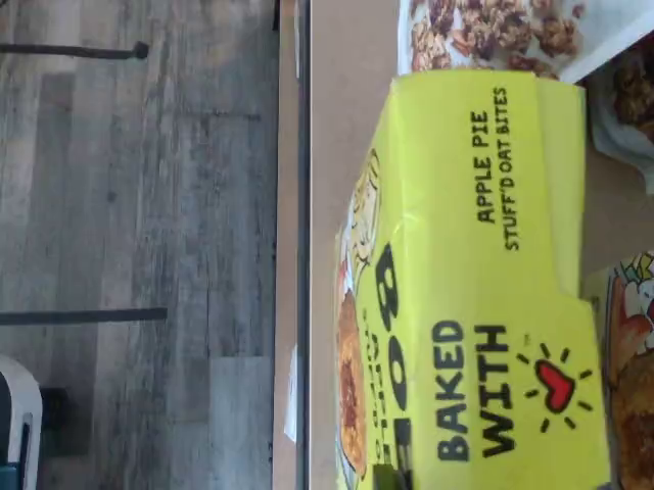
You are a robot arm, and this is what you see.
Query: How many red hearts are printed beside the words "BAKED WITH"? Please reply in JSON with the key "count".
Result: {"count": 1}
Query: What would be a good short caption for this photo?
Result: Snack packages above a wood-look floor
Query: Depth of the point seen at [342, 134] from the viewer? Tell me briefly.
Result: Approximately 312 millimetres.
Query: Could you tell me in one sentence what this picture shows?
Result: A bright yellow-green box of apple pie stuff'd oat bites is seen close up over a tan surface, with other food packages at the right and a grey wood-look floor at the left.
